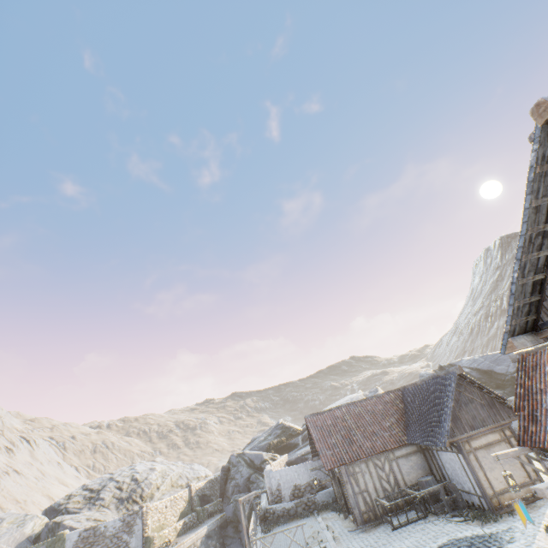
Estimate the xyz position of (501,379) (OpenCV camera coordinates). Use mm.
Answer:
(22635, 10529, 27281)

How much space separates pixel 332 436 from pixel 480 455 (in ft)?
26.9

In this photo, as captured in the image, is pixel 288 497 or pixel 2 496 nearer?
pixel 288 497

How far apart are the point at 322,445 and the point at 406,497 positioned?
17.0ft

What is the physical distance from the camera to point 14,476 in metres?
50.2

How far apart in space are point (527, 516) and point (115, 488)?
3847 cm

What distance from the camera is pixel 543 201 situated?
15.5 ft

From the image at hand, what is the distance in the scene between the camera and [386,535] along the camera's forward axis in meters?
13.4

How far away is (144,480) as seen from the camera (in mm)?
31750

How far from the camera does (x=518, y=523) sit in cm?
1117

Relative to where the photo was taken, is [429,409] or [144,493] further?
[144,493]

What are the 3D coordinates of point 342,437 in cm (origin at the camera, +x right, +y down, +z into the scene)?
(450, 1084, 1811)

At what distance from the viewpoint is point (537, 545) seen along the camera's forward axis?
9570 mm

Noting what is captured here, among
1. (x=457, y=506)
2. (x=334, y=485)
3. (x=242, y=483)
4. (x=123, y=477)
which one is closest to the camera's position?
(x=457, y=506)

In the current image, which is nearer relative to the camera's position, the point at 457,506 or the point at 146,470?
the point at 457,506

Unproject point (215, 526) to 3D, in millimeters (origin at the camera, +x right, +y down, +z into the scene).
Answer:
(-5365, 23065, 25062)

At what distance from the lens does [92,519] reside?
990 inches

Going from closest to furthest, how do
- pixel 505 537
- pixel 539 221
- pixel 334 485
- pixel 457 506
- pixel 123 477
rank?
pixel 539 221
pixel 505 537
pixel 457 506
pixel 334 485
pixel 123 477

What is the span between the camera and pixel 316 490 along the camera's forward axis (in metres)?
20.9

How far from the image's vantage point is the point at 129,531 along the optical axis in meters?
22.5

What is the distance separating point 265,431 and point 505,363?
3072cm

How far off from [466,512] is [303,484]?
11592 millimetres

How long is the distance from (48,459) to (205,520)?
7310 cm
